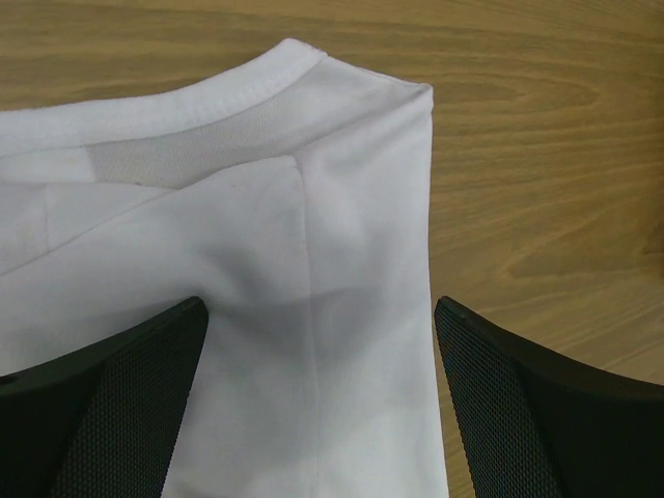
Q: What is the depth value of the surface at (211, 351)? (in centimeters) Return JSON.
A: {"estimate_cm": 15.2}
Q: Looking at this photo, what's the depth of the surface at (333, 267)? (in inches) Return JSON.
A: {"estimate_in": 6.6}
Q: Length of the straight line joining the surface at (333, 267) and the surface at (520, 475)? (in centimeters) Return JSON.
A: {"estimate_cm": 10.3}
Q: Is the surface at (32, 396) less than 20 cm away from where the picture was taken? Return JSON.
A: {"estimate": true}
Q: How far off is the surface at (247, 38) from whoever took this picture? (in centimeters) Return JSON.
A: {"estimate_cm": 15.0}
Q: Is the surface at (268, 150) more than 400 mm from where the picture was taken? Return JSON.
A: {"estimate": false}
